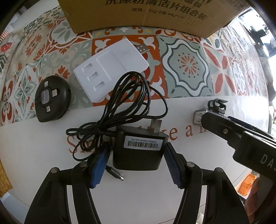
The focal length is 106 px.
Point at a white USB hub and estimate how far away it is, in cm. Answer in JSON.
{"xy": [110, 68], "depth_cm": 10.1}
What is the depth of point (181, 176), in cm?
6.4
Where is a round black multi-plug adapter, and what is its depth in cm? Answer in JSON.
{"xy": [51, 99], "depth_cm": 8.5}
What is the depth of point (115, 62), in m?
0.101
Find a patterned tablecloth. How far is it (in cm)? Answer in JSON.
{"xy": [186, 68], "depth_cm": 13.0}
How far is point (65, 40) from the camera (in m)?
0.103
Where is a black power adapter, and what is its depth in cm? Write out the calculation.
Position in the image: (138, 151)
Edges: (113, 143), (165, 146)
Size in pixels = sqrt((165 - 113)^2 + (146 - 143)^2) = 52 px
True size: about 5.0 cm
Depth = focal length * true size / size in pixels = 106 * 5.0 / 52 = 10.2 cm
